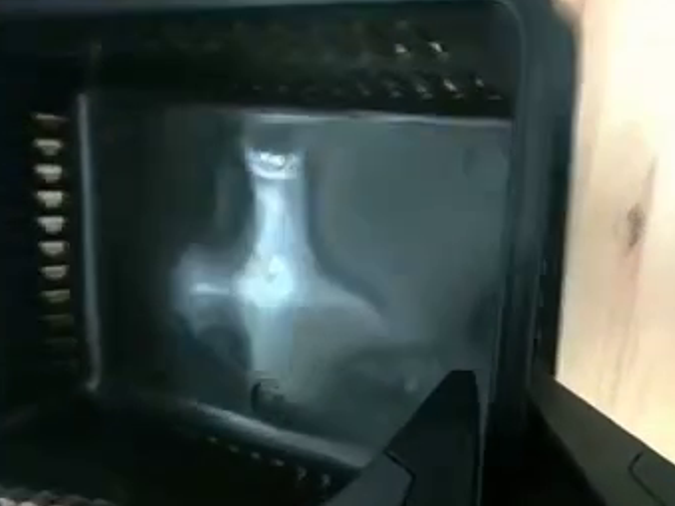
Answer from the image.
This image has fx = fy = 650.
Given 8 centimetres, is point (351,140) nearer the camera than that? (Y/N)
N
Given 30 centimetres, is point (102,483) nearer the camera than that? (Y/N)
Y
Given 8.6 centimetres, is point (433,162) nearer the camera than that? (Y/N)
N
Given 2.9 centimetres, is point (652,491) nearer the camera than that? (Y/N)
N
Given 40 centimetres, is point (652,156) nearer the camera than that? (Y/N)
Y
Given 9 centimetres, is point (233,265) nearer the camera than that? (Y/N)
N
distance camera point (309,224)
About 19 centimetres
